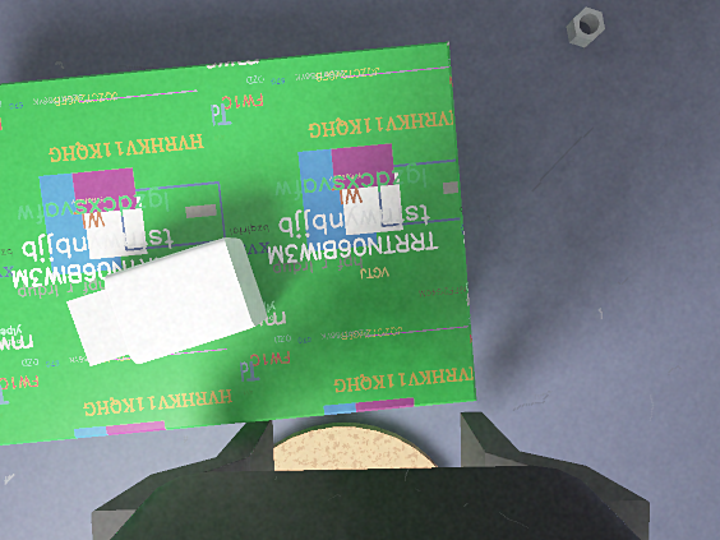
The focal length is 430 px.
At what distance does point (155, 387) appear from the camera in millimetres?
110

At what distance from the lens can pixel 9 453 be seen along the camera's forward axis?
0.152 metres

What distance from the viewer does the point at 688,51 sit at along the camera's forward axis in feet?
0.486

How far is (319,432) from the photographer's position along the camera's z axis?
149mm

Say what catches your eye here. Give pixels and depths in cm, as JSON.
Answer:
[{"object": "nut", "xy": [592, 23], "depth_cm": 14.5}, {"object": "plug", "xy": [170, 304], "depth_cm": 9.4}, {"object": "box", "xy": [187, 174], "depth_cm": 10.7}]

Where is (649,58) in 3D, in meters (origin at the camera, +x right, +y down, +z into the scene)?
(0.099, -0.073, 0.148)

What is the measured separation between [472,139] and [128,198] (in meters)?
0.109

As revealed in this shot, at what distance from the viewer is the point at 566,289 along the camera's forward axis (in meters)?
0.151

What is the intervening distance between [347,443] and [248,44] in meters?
0.142

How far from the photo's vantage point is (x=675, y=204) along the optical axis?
15.0 centimetres

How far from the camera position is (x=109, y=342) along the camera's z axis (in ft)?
0.317

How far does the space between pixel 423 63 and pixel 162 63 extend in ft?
0.309

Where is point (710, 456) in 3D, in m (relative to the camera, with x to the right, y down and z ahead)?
(0.128, 0.068, 0.155)

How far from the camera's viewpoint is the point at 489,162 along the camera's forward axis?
149 millimetres

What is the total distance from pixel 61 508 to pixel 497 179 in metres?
0.196
